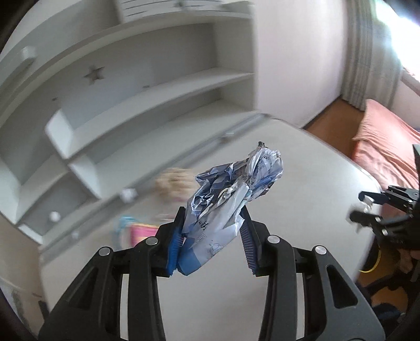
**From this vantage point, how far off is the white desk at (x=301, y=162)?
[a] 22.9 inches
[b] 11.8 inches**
b

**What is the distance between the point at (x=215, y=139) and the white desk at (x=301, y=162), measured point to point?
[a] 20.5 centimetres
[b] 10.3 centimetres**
a

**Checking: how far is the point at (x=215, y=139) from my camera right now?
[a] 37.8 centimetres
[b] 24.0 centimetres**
a

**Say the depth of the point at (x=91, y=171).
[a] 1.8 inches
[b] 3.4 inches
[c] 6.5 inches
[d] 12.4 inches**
d

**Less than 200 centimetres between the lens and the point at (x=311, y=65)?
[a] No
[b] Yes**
b

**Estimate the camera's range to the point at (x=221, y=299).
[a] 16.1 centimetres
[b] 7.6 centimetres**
a

